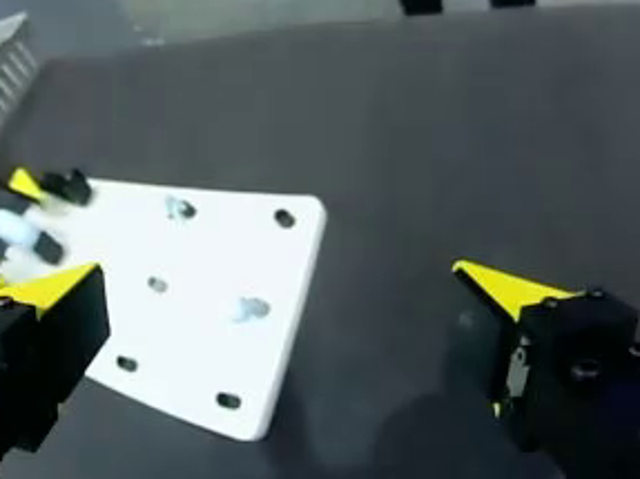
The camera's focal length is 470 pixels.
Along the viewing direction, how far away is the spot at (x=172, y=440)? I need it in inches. 10.6
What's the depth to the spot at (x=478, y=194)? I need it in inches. 10.8
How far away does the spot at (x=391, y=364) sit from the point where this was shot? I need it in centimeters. 25.2
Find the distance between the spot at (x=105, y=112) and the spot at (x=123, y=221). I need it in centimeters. 16.1
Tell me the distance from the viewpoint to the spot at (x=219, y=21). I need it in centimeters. 175.8
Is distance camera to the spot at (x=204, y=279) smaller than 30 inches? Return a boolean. True
